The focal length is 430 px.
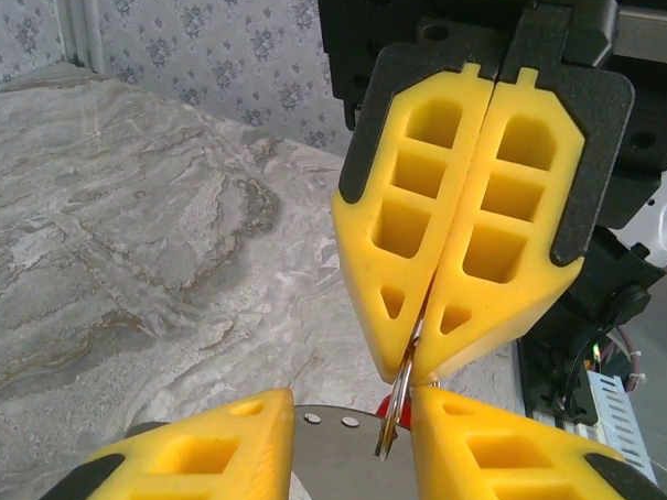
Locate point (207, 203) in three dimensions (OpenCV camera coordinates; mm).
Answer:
(-146, -54, 507)

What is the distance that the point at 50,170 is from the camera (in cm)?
48.7

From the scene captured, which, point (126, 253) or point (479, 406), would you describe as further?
point (126, 253)

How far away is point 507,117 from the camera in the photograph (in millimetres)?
88

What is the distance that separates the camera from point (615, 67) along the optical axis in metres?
0.11

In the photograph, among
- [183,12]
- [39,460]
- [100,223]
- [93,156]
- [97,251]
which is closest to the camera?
[39,460]

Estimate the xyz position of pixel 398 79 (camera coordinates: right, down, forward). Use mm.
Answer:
(14, -38, 95)

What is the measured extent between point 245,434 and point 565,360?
448 mm

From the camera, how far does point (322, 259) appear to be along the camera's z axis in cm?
48.3

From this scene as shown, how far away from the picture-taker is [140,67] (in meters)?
0.75

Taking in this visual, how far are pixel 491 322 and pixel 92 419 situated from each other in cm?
31.7

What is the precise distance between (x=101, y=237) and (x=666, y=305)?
0.70 metres

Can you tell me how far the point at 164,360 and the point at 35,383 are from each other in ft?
0.28

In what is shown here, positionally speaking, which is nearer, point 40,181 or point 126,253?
point 126,253

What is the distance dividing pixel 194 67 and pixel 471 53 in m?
0.73

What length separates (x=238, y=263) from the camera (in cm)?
44.7

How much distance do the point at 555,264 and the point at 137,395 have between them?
1.066 feet

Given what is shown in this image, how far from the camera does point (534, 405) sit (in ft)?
1.30

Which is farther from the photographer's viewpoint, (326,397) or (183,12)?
(183,12)

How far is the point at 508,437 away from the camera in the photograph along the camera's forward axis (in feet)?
0.23

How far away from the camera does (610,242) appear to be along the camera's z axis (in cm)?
36.6

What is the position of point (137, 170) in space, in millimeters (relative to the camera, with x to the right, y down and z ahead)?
(-235, -96, 522)

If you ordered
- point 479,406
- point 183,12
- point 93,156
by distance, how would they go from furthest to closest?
point 183,12, point 93,156, point 479,406
